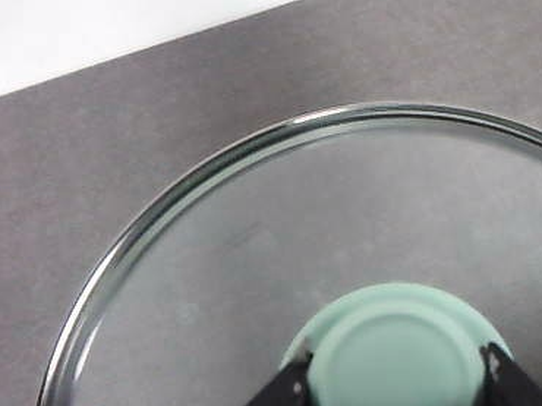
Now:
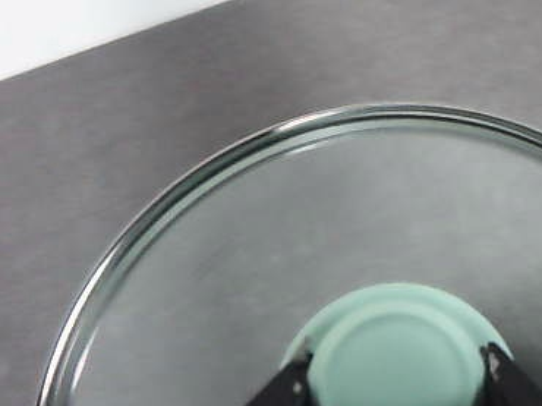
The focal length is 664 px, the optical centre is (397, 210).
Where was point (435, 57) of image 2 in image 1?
[497, 64]
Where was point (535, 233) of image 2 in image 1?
out of view
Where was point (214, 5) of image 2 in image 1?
[278, 6]
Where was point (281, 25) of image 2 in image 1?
[344, 28]
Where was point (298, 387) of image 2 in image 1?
on the gripper
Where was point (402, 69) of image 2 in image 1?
[463, 75]
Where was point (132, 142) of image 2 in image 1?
[197, 140]
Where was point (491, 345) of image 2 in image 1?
on the gripper
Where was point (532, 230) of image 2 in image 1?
out of view
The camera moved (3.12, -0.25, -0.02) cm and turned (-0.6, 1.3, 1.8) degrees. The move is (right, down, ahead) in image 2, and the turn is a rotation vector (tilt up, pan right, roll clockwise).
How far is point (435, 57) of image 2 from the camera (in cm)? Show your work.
Match in image 1: (497, 64)
Lens distortion: small
Corrected for the turn = (497, 64) rotated by (0.6, -1.3, -1.8) degrees = (477, 54)
Shift in x = 477 - 435 = 42 px
Pixels from centre = 477 - 397 = 80 px
Depth = (focal length * move right - pixels from centre * move ahead) / shift = (664 * 3.12 - 80 * (-0.02)) / 42 = (2071.68 - (-1.6)) / 42 = 2073.28 / 42 = 49.4 cm
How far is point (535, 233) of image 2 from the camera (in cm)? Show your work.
Match in image 1: out of view, so can't triangulate
Depth by eye ≈ 41.9 cm
